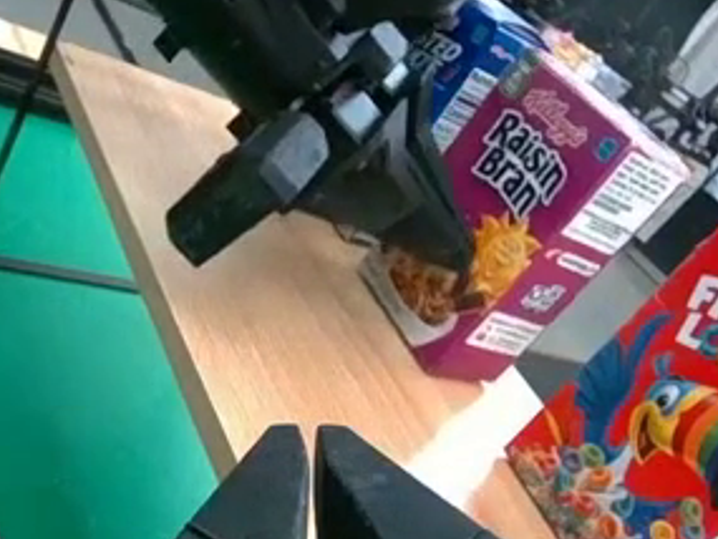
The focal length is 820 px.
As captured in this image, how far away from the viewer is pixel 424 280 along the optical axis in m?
0.360

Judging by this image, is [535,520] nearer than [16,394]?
Yes

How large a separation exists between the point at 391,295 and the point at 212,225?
5.36 inches

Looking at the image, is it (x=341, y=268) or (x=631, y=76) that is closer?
(x=341, y=268)

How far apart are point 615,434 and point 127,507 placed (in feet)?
0.755

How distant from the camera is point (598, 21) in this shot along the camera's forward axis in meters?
3.996

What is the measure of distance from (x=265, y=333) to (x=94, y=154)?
0.382ft

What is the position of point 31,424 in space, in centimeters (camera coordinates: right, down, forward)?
(-16.6, 7.8, 39.1)

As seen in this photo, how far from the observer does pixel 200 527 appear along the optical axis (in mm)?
73

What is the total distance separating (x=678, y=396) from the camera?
28.4cm

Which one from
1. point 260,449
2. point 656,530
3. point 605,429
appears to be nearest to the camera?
point 260,449

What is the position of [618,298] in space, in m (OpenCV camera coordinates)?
(1.225, 0.149, 4.133)

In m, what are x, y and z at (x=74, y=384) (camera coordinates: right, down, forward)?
(-0.158, 0.063, 0.433)

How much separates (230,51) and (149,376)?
0.810ft

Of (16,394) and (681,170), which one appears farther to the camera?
(16,394)

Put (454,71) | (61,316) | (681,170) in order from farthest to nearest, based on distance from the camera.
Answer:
(61,316)
(454,71)
(681,170)

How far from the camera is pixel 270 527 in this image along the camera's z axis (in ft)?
0.241

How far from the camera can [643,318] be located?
30.1cm

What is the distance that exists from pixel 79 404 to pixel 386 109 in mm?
233

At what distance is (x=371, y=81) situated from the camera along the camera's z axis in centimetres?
30.9

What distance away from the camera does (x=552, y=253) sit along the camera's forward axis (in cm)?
32.4

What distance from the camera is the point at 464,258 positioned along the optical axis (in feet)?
1.110

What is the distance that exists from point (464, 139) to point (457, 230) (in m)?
0.047
